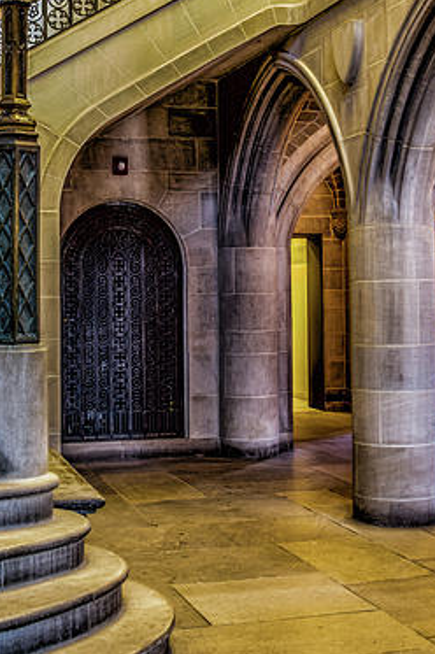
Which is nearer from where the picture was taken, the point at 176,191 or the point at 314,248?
the point at 176,191

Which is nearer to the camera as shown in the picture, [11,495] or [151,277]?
[11,495]

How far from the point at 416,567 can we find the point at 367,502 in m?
1.18

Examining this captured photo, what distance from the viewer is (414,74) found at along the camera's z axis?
6.71 meters

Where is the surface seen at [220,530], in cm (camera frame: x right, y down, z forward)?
(1, 129, 694)

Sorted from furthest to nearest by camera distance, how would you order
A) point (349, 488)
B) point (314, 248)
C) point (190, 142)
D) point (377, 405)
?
1. point (314, 248)
2. point (190, 142)
3. point (349, 488)
4. point (377, 405)

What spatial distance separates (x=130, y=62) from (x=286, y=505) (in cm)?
343

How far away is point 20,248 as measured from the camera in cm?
499

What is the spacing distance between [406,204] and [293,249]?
10.3 m

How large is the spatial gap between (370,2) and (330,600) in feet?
12.8

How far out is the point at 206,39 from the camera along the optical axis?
7828 mm

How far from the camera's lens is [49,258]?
7951 millimetres

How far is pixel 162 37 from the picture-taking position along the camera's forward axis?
306 inches

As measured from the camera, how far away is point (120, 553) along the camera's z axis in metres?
6.17

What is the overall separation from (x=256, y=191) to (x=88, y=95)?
2641mm

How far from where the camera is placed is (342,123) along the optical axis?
24.5ft

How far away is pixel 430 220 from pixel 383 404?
127 centimetres

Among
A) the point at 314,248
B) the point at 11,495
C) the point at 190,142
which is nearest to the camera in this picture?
the point at 11,495

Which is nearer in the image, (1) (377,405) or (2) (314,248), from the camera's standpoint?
(1) (377,405)

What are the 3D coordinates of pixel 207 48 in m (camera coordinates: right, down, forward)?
(-0.07, -2.10, 7.87)

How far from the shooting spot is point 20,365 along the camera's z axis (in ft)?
15.9

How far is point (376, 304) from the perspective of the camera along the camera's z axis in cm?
711

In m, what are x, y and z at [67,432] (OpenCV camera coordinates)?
(-1.41, 0.97, 9.95)
